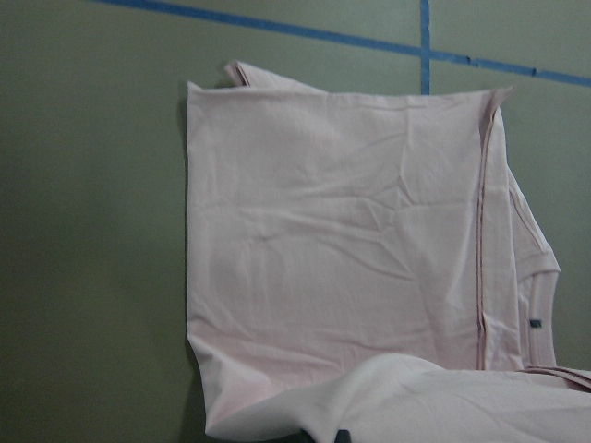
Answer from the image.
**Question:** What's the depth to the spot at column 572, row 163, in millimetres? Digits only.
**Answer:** 457

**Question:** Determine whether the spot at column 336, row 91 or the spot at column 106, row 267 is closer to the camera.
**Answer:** spot at column 106, row 267

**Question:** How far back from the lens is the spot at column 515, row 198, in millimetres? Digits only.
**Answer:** 437

